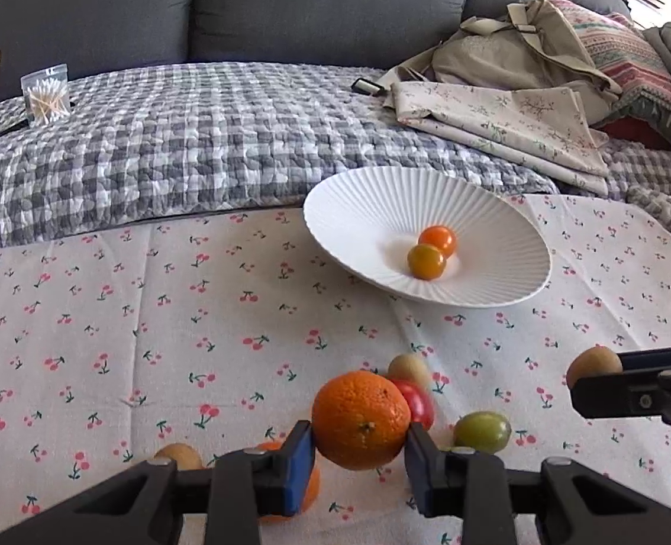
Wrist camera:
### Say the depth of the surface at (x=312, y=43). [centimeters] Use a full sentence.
From the viewpoint of this photo, the surface at (x=312, y=43) is 81.1 cm away.

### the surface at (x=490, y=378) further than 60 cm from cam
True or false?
False

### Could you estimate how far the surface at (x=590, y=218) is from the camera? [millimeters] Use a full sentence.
The distance from the camera to the surface at (x=590, y=218) is 474 mm.

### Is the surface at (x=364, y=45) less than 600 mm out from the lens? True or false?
False

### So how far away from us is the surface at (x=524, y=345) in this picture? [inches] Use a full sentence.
Measured from the camera, the surface at (x=524, y=345) is 12.5 in away.

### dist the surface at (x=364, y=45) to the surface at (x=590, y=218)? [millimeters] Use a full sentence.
The segment joining the surface at (x=364, y=45) and the surface at (x=590, y=218) has a length of 584 mm.

